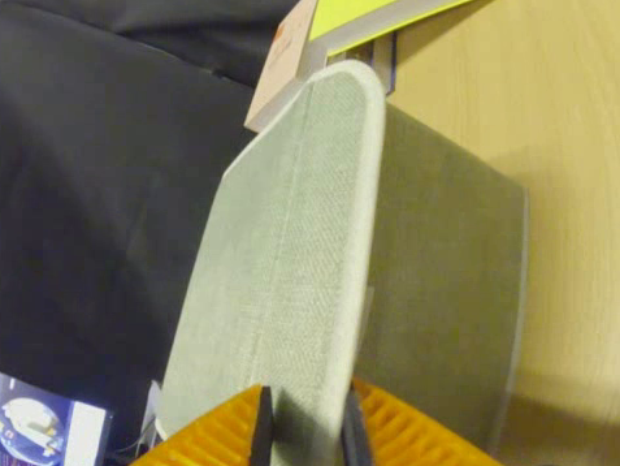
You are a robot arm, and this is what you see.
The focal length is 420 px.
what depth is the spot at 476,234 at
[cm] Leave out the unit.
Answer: 22.9
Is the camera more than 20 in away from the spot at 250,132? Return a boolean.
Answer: True
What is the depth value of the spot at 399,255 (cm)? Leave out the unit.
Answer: 19.3
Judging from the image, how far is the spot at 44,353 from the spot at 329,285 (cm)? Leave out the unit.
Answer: 105.0
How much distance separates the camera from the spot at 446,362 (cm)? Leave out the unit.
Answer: 20.0
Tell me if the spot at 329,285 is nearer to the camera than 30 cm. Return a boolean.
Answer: True
